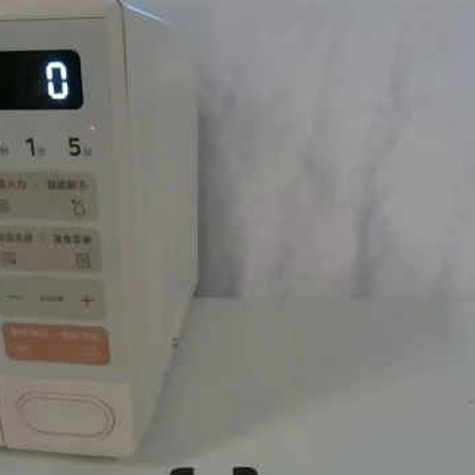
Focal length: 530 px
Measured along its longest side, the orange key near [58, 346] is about 5.8 centimeters.
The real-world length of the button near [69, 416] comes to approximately 5.7 centimeters.
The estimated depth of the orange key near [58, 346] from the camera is 29.1 centimeters.
